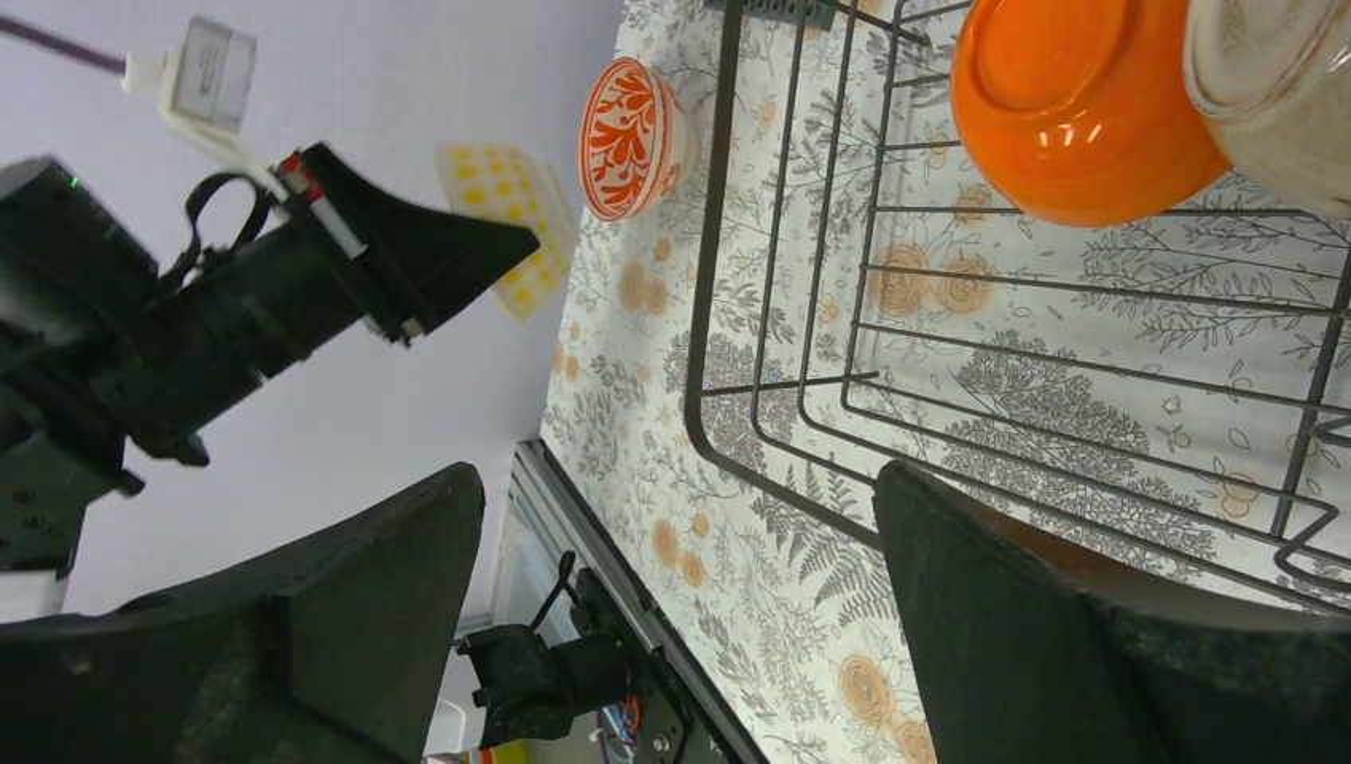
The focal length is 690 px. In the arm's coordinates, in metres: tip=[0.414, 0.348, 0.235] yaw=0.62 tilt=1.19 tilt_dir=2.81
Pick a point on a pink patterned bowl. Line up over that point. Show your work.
Pink patterned bowl: at (658, 139)
Where the gripper would land: (1141, 425)
Offset right in the picture: about -0.265 m
Offset up in the picture: about 0.178 m
Picture right, in the arm's axes = (cos(yaw), sin(yaw)) = (cos(0.62), sin(0.62)) = (0.814, 0.581)
Picture up, in the arm's axes = (-sin(yaw), cos(yaw)) = (-0.581, 0.814)
Move = offset right * picture right + offset up * picture up = -0.265 * (0.814, 0.581) + 0.178 * (-0.581, 0.814) = (-0.319, -0.009) m
Goal = tip + move = (0.414, 0.348) + (-0.319, -0.009) = (0.095, 0.339) m
Length of the move = sqrt((-0.319)^2 + (-0.009)^2) = 0.319 m
Lined up already (within 0.02 m)? 0.319 >= 0.02, so no
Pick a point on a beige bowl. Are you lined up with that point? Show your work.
Beige bowl: at (1264, 56)
Where the gripper would land: (1141, 425)
Offset right in the picture: about 0.069 m
Offset up in the picture: about 0.092 m
Picture right, in the arm's axes = (cos(yaw), sin(yaw)) = (cos(0.62), sin(0.62)) = (0.814, 0.581)
Picture up, in the arm's axes = (-sin(yaw), cos(yaw)) = (-0.581, 0.814)
Move = offset right * picture right + offset up * picture up = 0.069 * (0.814, 0.581) + 0.092 * (-0.581, 0.814) = (0.003, 0.115) m
Goal = tip + move = (0.414, 0.348) + (0.003, 0.115) = (0.417, 0.463) m
Length of the move = sqrt(0.003^2 + 0.115^2) = 0.115 m
Lined up (within 0.02 m)? 0.115 >= 0.02, so no
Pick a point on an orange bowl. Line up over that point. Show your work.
Orange bowl: at (1080, 126)
Where the gripper would land: (1141, 425)
Offset right in the picture: about 0.011 m (measured parallel to the ground, though from here the point appears left of the landing spot)
Offset up in the picture: about 0.103 m
Picture right, in the arm's axes = (cos(yaw), sin(yaw)) = (cos(0.62), sin(0.62)) = (0.814, 0.581)
Picture up, in the arm's axes = (-sin(yaw), cos(yaw)) = (-0.581, 0.814)
Move = offset right * picture right + offset up * picture up = 0.011 * (0.814, 0.581) + 0.103 * (-0.581, 0.814) = (-0.051, 0.090) m
Goal = tip + move = (0.414, 0.348) + (-0.051, 0.090) = (0.363, 0.438) m
Length of the move = sqrt((-0.051)^2 + 0.090^2) = 0.103 m
Lined up already (within 0.02 m)? 0.103 >= 0.02, so no
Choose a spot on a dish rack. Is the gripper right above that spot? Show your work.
Dish rack: at (1307, 581)
Where the gripper would land: (1141, 425)
Offset right in the picture: about 0.052 m
Offset up in the picture: about -0.052 m
Picture right, in the arm's axes = (cos(yaw), sin(yaw)) = (cos(0.62), sin(0.62)) = (0.814, 0.581)
Picture up, in the arm's axes = (-sin(yaw), cos(yaw)) = (-0.581, 0.814)
Move = offset right * picture right + offset up * picture up = 0.052 * (0.814, 0.581) + (-0.052) * (-0.581, 0.814) = (0.073, -0.012) m
Goal = tip + move = (0.414, 0.348) + (0.073, -0.012) = (0.487, 0.336) m
Length of the move = sqrt(0.073^2 + (-0.012)^2) = 0.074 m
Lined up (within 0.02 m)? 0.074 >= 0.02, so no
